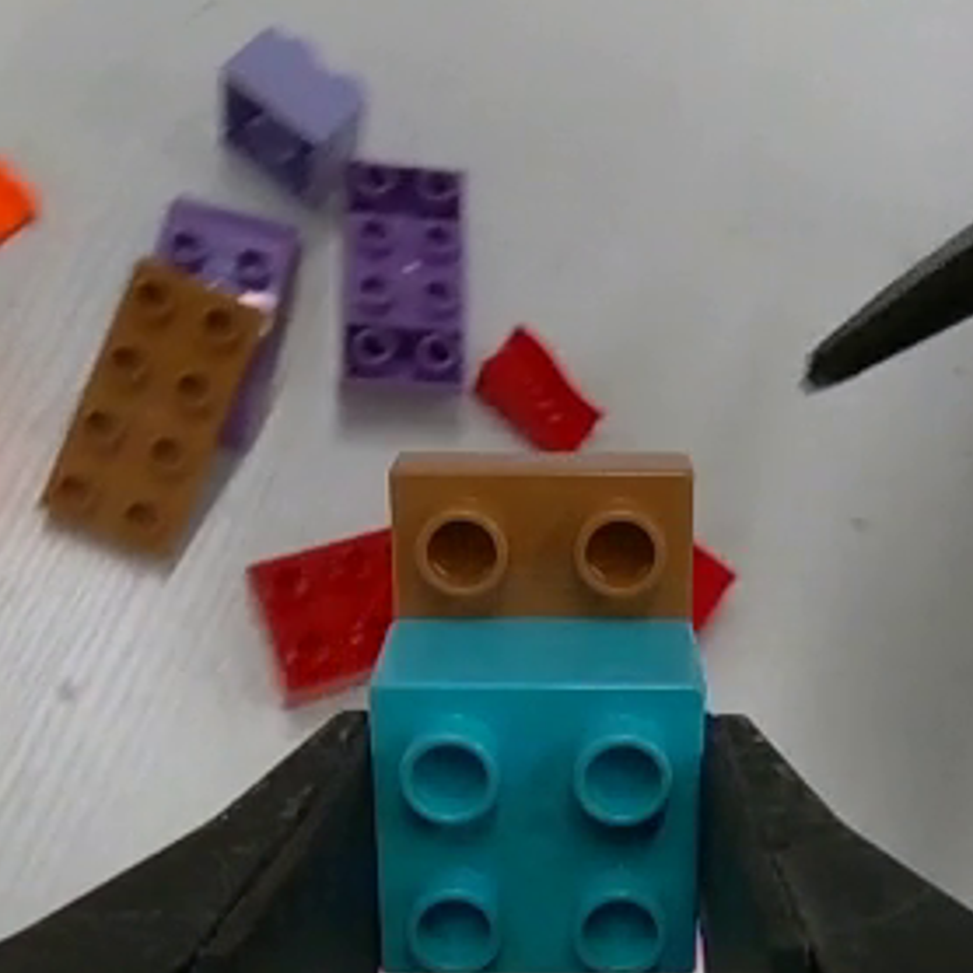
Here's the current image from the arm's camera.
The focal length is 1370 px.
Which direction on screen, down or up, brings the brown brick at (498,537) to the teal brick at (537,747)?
Down.
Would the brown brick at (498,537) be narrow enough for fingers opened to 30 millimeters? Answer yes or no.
Yes.
